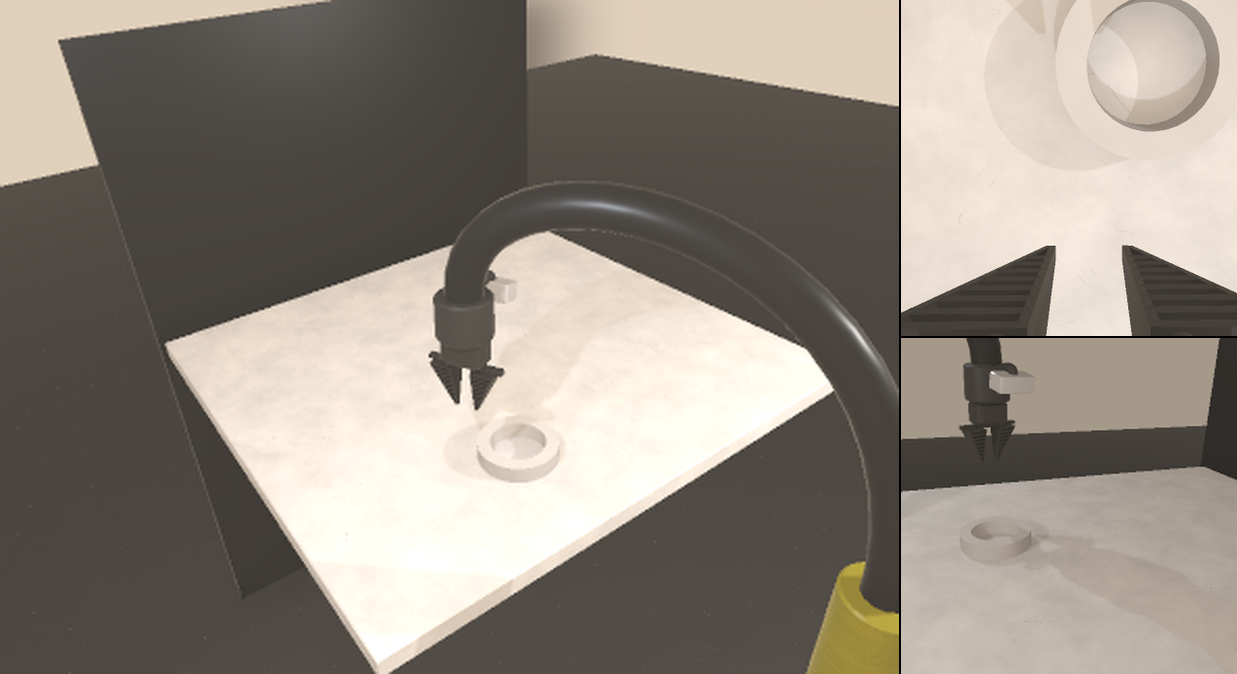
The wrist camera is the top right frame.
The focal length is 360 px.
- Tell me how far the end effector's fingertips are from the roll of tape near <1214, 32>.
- 5.6 in
